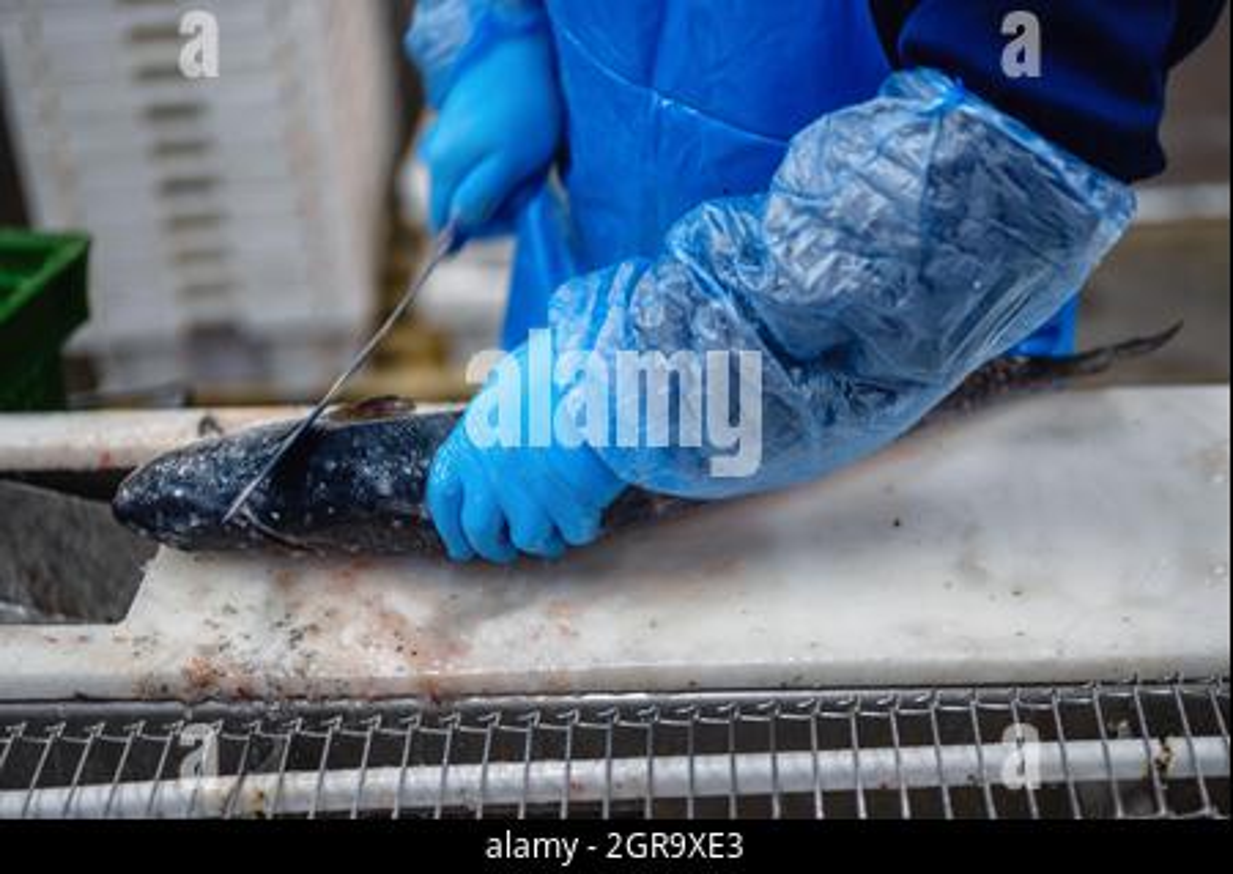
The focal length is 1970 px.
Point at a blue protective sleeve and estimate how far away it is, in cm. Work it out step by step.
Position in the image: (853, 280)
Endpoints: (574, 412), (1089, 165)
Size in the image = √((1089 − 574)² + (412 − 165)²) = 571 px
Real size ≈ 33.0 cm
Depth = focal length × real size ÷ size in the image = 1970 × 33.0 ÷ 571 = 113.9 cm
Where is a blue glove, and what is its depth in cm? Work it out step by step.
Position in the image: (519, 472)
Endpoints: (508, 563), (527, 346)
Size in the image = √((527 − 508)² + (563 − 346)²) = 218 px
Real size ≈ 13.6 cm
Depth = focal length × real size ÷ size in the image = 1970 × 13.6 ÷ 218 = 122.9 cm
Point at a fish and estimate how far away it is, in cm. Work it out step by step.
Position in the image: (401, 450)
Endpoints: (113, 508), (1174, 335)
Size in the image = √((1174 − 113)² + (508 − 335)²) = 1075 px
Real size ≈ 69.9 cm
Depth = focal length × real size ÷ size in the image = 1970 × 69.9 ÷ 1075 = 128.1 cm
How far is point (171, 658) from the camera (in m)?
1.236
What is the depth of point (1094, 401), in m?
1.459
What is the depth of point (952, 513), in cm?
135.3
